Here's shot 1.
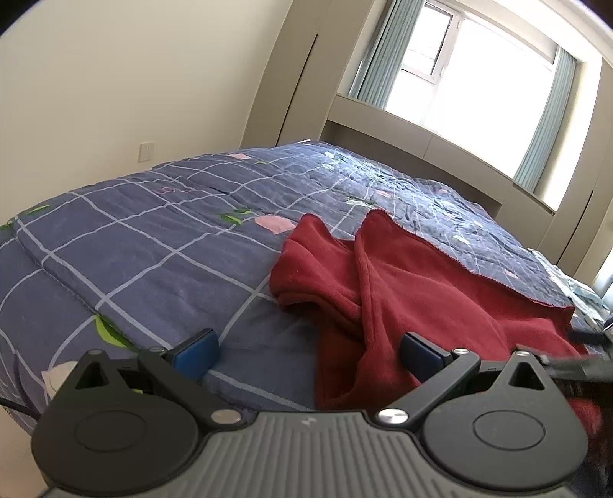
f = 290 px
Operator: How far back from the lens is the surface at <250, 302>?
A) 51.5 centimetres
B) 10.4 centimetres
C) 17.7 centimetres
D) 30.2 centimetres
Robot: C) 17.7 centimetres
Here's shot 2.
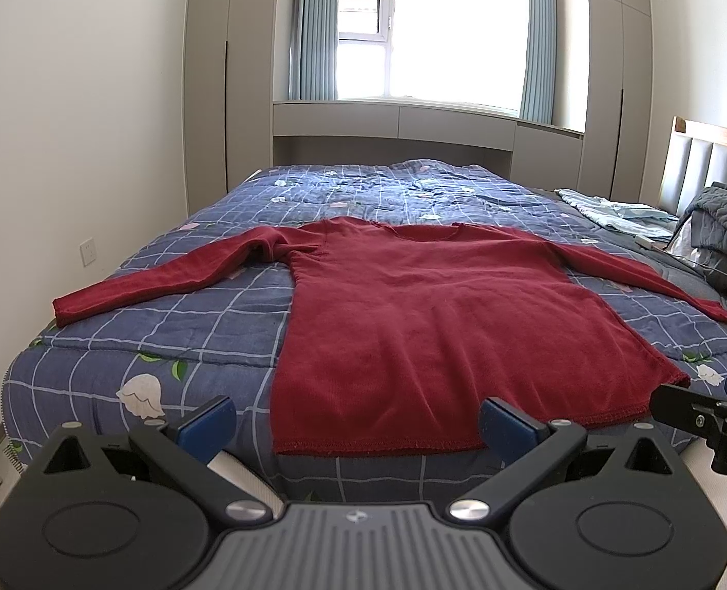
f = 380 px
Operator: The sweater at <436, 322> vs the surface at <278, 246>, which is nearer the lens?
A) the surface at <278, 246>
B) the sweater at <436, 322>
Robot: B) the sweater at <436, 322>
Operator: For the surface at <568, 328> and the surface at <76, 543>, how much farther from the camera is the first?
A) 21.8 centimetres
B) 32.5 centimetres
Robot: B) 32.5 centimetres
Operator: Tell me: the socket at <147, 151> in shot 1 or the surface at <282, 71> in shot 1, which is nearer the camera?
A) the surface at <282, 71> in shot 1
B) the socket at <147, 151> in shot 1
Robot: B) the socket at <147, 151> in shot 1
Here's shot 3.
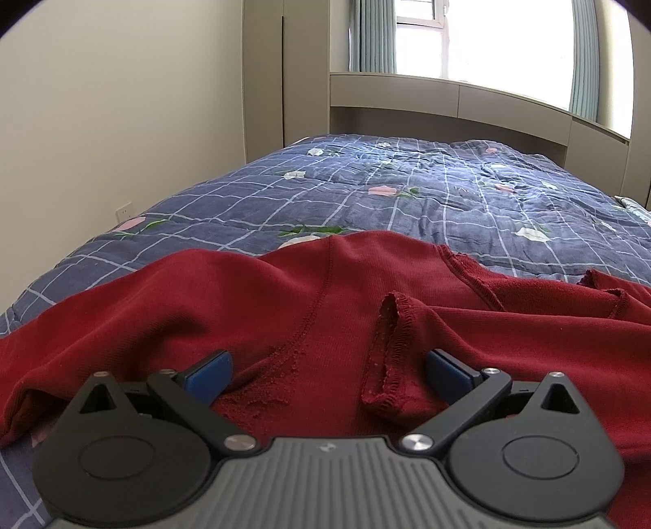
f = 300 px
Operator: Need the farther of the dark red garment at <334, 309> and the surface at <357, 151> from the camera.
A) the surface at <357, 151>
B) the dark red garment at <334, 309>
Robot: A) the surface at <357, 151>
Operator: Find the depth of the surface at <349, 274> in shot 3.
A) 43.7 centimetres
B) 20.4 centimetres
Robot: B) 20.4 centimetres
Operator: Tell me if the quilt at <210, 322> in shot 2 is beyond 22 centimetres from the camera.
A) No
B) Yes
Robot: B) Yes
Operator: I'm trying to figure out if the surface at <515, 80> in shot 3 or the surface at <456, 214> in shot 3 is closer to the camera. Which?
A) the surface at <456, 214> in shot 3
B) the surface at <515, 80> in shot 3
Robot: A) the surface at <456, 214> in shot 3
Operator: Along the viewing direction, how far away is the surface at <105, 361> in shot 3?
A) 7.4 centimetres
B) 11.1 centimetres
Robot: B) 11.1 centimetres
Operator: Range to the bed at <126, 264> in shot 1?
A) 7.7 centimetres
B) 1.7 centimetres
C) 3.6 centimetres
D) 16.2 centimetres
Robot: D) 16.2 centimetres
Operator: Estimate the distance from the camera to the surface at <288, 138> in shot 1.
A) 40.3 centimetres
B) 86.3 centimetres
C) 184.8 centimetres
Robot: C) 184.8 centimetres
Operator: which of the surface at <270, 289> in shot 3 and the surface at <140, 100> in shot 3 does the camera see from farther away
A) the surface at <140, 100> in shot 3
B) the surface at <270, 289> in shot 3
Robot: A) the surface at <140, 100> in shot 3
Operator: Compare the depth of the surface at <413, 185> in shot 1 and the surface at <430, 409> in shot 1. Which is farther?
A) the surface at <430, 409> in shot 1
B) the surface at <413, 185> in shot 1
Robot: B) the surface at <413, 185> in shot 1
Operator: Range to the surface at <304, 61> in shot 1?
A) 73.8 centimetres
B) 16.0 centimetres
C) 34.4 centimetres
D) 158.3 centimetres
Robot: D) 158.3 centimetres
